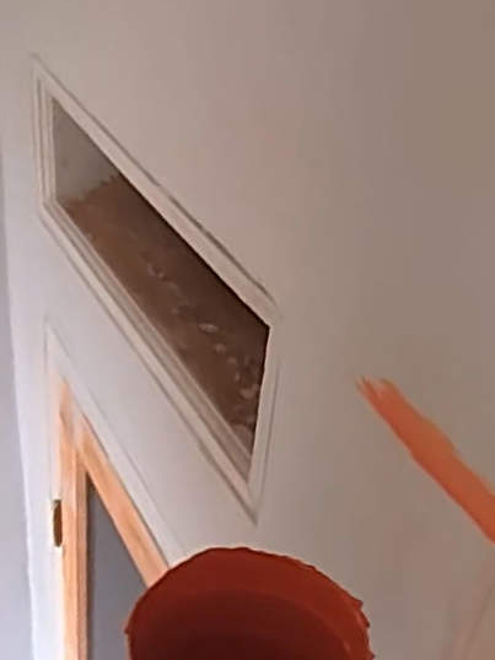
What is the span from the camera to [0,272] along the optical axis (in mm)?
1022

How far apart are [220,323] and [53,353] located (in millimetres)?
301

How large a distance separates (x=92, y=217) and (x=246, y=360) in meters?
0.258

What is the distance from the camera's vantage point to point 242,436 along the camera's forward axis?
23.75 inches

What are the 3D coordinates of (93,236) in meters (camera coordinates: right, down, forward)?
(-0.139, -0.084, 0.810)

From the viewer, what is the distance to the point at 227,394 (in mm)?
642

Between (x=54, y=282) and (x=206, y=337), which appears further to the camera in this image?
(x=54, y=282)

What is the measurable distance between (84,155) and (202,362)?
305 millimetres

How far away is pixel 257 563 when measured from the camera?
0.348 m

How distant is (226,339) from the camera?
2.251ft

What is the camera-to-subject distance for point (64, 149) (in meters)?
0.872

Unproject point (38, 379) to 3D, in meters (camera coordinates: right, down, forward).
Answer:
(-0.234, 0.057, 0.989)

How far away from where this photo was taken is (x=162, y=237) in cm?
80.7

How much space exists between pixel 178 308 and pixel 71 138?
0.785ft

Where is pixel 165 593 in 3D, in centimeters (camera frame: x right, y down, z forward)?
(-3.2, 10.3, 33.7)

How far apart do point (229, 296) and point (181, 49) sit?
0.440m

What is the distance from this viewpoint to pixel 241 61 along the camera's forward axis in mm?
955

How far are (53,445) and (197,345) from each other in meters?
0.392

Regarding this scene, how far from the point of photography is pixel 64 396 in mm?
942
